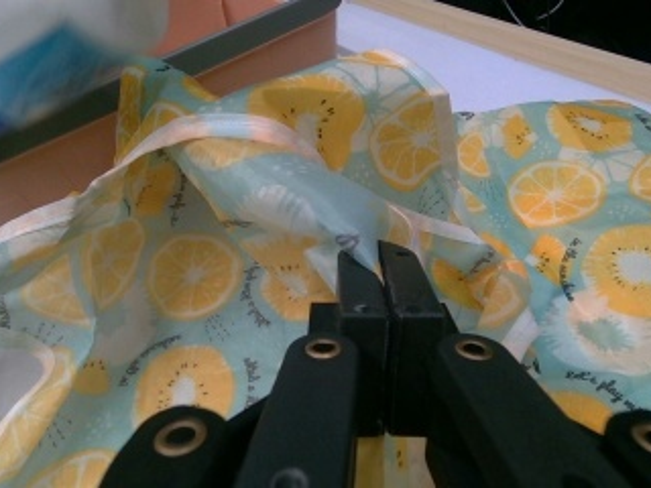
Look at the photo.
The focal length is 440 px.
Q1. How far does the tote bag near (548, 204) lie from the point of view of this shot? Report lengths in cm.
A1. around 24.6cm

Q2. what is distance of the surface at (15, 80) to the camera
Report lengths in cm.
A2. around 15.7cm

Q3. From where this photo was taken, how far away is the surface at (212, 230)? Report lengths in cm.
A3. around 22.4cm

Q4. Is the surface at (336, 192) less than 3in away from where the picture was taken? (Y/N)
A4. N

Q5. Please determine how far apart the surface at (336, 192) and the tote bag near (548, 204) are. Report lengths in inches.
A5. around 6.9in

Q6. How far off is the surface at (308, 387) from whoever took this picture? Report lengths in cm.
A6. around 6.4cm

